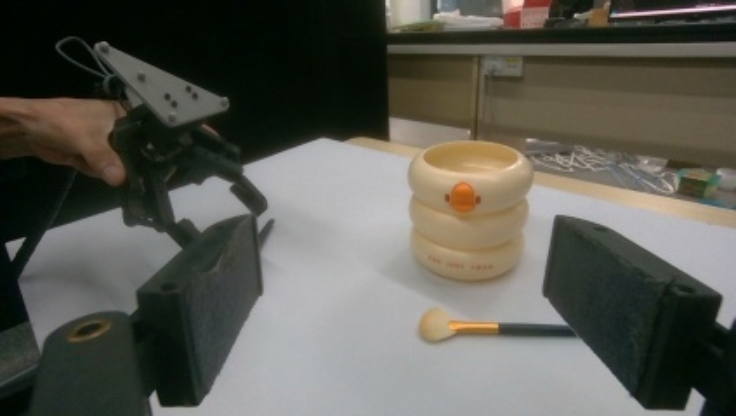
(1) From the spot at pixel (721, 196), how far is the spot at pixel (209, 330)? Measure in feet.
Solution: 7.9 ft.
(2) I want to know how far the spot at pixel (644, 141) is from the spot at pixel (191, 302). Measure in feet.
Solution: 6.1 ft.
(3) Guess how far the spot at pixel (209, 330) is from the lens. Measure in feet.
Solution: 0.2 ft.
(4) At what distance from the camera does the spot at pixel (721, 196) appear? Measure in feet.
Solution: 5.8 ft.
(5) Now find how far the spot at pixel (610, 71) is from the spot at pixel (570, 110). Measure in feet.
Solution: 0.7 ft.
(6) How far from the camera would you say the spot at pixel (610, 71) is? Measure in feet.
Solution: 5.0 ft.
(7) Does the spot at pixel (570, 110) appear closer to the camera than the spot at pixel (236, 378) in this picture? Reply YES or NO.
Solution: NO.
